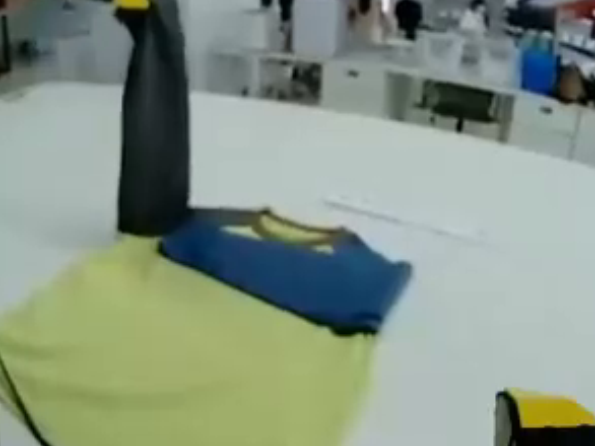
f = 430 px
> What's the z-distance of the spot at (141, 126) from the camera? (Unit: mm)
471mm
> What's the as-the-crow-flies distance from the spot at (338, 126) to the spot at (417, 278)? (Unit: mm)
678mm
> Is the spot at (19, 63) nearer the camera than the spot at (230, 327) is?
no
